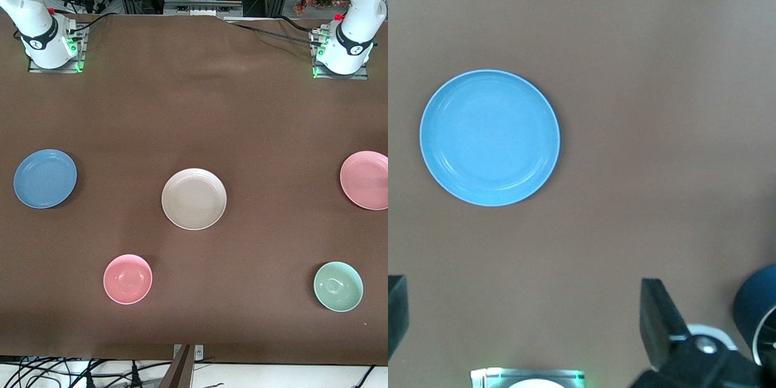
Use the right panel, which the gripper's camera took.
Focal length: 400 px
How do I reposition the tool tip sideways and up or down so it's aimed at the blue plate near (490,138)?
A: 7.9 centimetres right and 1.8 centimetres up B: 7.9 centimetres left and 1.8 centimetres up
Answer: B
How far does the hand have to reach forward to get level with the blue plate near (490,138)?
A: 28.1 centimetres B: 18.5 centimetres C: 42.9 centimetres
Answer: C
